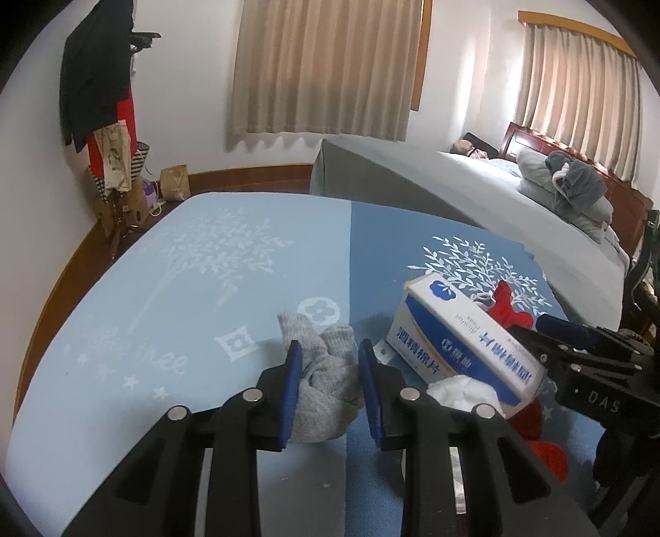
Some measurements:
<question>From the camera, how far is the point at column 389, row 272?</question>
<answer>25.2 cm</answer>
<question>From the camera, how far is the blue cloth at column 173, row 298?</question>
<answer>19.0 cm</answer>
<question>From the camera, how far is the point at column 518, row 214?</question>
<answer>70.3 cm</answer>
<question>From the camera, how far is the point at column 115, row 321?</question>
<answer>15.7 cm</answer>
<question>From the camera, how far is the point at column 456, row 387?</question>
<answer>10.8 cm</answer>
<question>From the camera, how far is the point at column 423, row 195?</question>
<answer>79.9 cm</answer>
